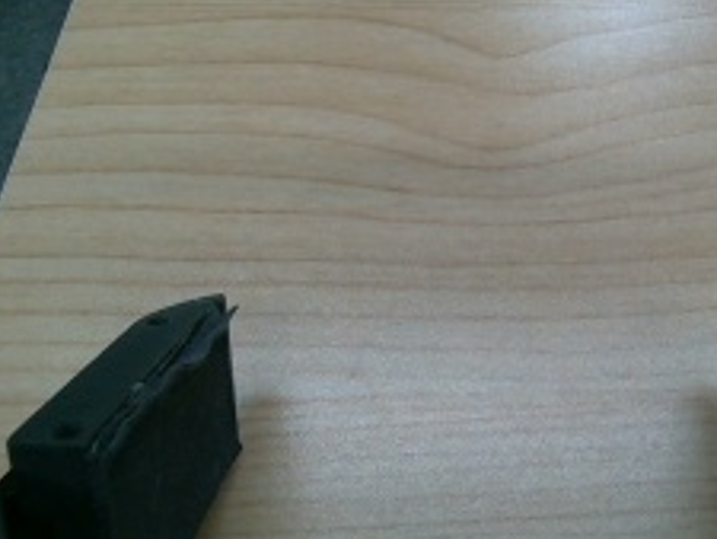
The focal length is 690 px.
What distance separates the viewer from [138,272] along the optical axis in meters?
0.122

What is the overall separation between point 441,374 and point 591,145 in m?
0.054

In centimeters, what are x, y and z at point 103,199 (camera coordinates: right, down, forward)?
(-4.5, -1.2, 13.1)

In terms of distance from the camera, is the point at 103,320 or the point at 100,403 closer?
the point at 100,403

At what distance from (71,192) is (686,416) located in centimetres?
11.3

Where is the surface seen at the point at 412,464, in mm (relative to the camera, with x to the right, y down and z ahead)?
(8, 29, 100)

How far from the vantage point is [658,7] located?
0.476ft

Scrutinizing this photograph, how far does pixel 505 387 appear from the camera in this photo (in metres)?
0.105

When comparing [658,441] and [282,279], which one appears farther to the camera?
[282,279]

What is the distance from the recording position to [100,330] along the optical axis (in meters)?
0.117

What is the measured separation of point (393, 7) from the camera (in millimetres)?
151

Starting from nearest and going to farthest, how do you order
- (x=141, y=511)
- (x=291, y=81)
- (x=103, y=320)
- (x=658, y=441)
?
1. (x=141, y=511)
2. (x=658, y=441)
3. (x=103, y=320)
4. (x=291, y=81)

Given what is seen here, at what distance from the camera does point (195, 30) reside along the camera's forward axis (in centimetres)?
15.3

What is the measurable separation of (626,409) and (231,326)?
64mm

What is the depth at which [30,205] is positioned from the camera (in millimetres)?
132

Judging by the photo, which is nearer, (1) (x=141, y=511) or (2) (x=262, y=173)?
(1) (x=141, y=511)

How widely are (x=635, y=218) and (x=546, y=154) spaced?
0.021 metres

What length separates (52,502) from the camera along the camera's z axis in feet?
0.213

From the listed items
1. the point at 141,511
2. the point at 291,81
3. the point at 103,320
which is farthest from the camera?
the point at 291,81

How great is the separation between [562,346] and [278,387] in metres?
0.045

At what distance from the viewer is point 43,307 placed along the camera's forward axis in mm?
120

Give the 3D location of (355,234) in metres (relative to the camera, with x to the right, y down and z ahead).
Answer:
(0.000, -0.006, 0.122)

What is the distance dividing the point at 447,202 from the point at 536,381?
3.7 cm
